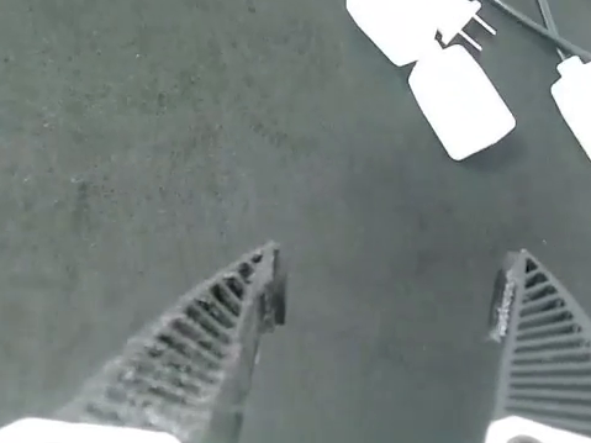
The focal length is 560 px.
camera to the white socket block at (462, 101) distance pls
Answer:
About 26.1 cm.
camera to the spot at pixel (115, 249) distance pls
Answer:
About 24.1 cm.
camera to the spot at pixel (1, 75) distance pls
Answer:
About 24.6 cm.
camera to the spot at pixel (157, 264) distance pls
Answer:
About 24.2 cm.
